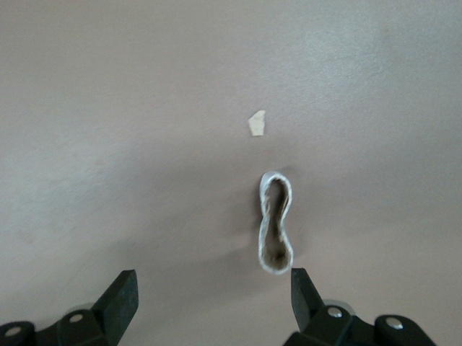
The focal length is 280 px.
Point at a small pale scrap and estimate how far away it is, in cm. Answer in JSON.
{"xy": [256, 122], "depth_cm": 19.5}
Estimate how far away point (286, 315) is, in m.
0.221
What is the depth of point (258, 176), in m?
0.203
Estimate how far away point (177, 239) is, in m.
0.216
